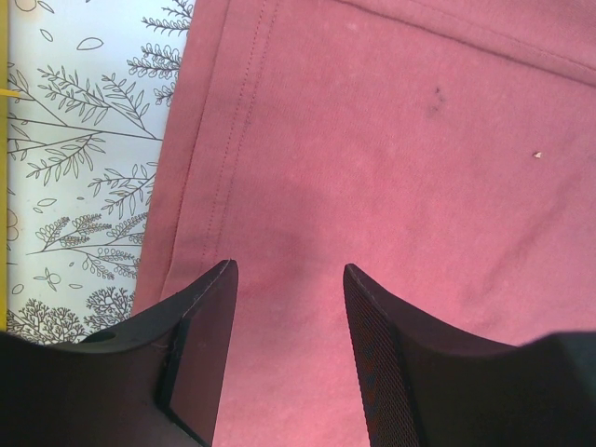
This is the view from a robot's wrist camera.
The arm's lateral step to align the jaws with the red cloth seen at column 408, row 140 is 58 mm to the right.
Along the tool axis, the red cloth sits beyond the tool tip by 63 mm.
